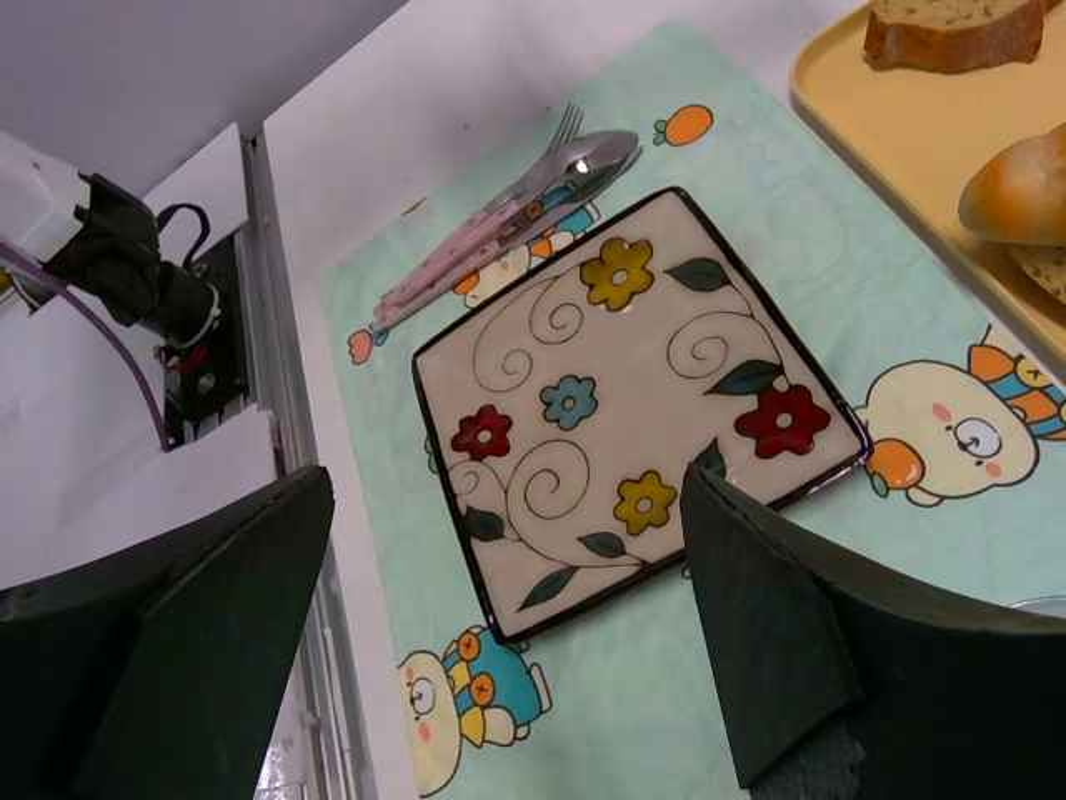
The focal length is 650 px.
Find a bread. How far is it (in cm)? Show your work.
Location: (1011, 204)
Opposite edges: (1012, 145), (1012, 242)
Size in pixels = 242 - 145 = 97 px
Physical size ~ 4.0 cm
Distance = focal length * physical size / size in pixels = 650 * 4.0 / 97 = 26.8 cm
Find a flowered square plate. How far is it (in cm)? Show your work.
Location: (638, 359)
Opposite edges: (446, 494), (780, 317)
Size in pixels = sqrt((780 - 446)**2 + (494 - 317)**2) = 378 px
Physical size ~ 21.3 cm
Distance = focal length * physical size / size in pixels = 650 * 21.3 / 378 = 36.6 cm
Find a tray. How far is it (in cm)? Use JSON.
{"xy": [916, 129], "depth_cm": 35.8}
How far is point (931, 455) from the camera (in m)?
0.294
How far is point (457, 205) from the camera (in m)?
0.519
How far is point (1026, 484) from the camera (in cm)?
27.3
